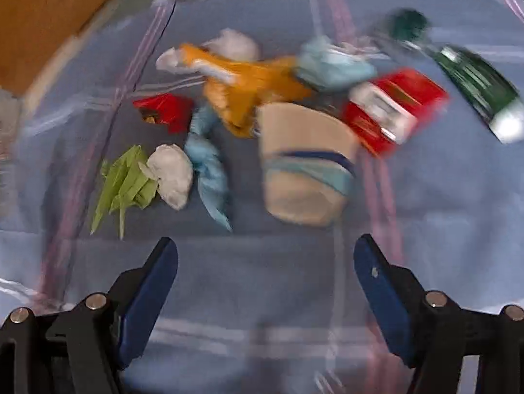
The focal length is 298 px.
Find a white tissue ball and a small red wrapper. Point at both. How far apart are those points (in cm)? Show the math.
White tissue ball: at (172, 176), depth ≈ 26.2 cm
Small red wrapper: at (163, 107), depth ≈ 31.5 cm
Gap in the image plane ≈ 7.9 cm
Depth gap = 31.5 - 26.2 = 5.3 cm
Straight-line distance = √(gap in the image plane² + depth gap²) = √(7.9² + 5.3²) = 9.5 cm
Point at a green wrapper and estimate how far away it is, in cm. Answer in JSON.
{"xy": [125, 183], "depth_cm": 26.9}
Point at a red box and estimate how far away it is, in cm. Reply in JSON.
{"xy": [393, 105], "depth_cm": 25.0}
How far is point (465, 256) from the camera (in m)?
0.186
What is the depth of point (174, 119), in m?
0.306
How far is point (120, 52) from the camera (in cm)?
50.6
